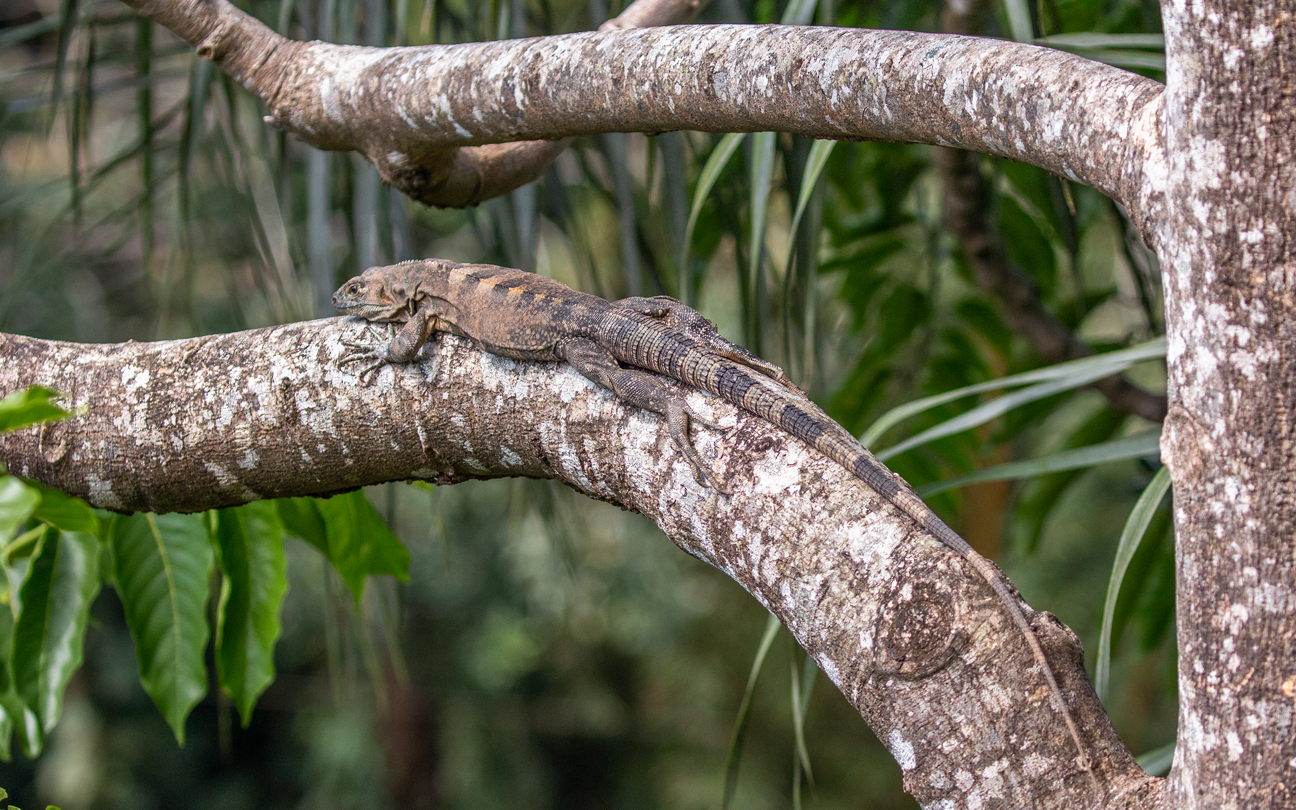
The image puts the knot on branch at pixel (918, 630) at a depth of 109.1 cm.
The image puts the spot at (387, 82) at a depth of 156.9 cm.
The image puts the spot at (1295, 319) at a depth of 94.8 cm.
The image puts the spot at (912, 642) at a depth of 109.1 cm.
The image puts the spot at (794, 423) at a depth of 124.8 cm.
